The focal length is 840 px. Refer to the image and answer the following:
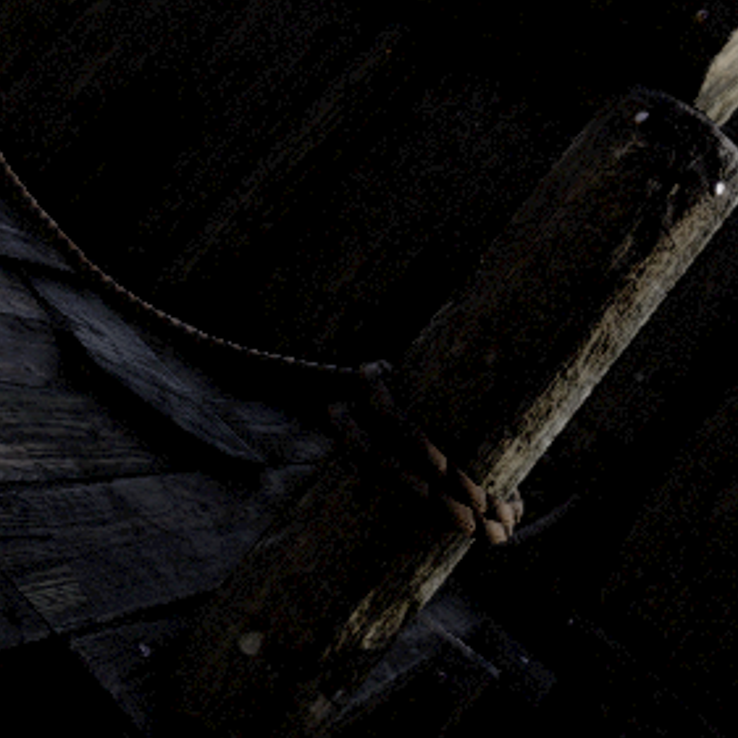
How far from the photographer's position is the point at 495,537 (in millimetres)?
1908

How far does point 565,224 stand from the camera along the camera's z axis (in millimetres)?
1821

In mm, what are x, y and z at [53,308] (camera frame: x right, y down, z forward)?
(-1311, -282, 3852)

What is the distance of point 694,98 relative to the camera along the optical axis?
5.99 ft

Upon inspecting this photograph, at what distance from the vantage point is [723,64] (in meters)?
1.80

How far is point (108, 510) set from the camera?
2.61m

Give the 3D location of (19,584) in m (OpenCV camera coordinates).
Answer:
(-0.77, 0.48, 2.12)

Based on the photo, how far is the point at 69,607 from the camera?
2.15 m

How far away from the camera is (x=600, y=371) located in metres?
1.90

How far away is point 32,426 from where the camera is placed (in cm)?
283

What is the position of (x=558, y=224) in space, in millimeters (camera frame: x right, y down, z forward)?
(434, -330, 1835)

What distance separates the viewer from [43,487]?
8.33 feet
